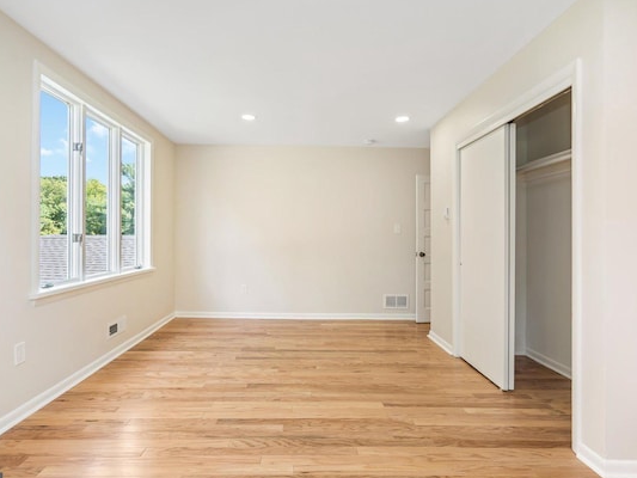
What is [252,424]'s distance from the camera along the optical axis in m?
2.24

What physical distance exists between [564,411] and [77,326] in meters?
3.74

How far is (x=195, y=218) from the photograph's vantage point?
5.18 metres

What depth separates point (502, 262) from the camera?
2.88 metres

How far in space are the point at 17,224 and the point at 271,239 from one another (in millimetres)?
3280

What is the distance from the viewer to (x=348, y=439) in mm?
2115

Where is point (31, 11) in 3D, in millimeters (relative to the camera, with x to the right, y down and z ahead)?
(-1737, -1376, 2081)

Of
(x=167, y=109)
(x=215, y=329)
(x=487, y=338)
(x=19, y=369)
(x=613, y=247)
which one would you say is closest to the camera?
(x=613, y=247)

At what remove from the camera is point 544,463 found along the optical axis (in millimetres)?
1945

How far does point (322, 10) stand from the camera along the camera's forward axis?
83.0 inches

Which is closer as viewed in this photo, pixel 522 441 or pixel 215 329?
pixel 522 441

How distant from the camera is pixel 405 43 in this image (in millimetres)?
2485

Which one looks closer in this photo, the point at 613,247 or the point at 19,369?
the point at 613,247

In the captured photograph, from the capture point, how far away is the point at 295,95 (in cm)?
334

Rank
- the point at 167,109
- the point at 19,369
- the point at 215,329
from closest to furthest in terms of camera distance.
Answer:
1. the point at 19,369
2. the point at 167,109
3. the point at 215,329

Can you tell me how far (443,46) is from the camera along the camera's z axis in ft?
8.33

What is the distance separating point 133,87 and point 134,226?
1.69 metres

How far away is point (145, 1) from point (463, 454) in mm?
3122

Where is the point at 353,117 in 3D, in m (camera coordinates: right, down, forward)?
(0.38, -1.36, 4.01)

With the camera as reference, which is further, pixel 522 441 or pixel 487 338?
pixel 487 338

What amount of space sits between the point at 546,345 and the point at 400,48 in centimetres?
305

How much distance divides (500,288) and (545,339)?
1.15 meters

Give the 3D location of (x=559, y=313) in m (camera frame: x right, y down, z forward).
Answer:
(2.21, 0.69, 3.36)
